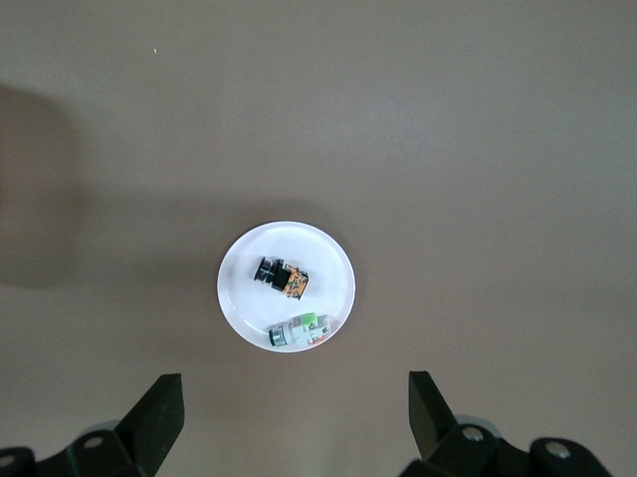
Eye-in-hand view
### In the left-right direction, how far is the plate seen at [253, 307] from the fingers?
Approximately 0.079 m left.

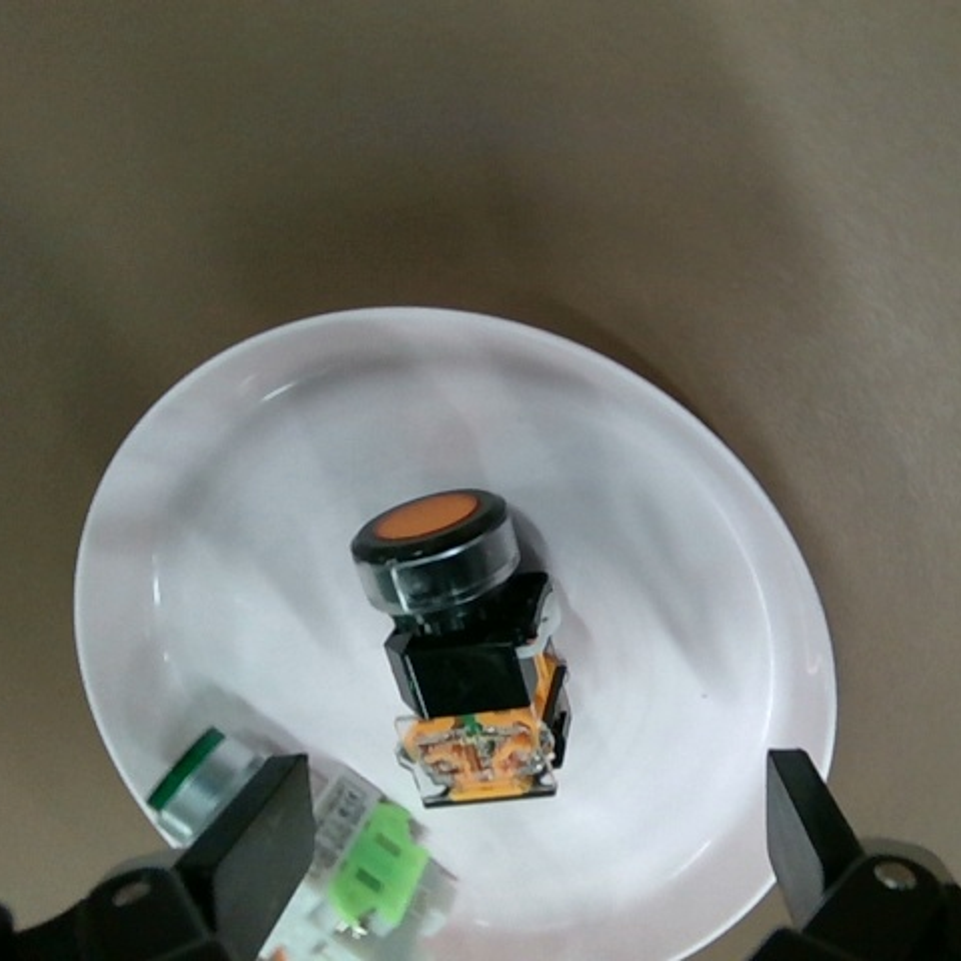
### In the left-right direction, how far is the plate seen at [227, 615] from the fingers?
Approximately 0.084 m left.

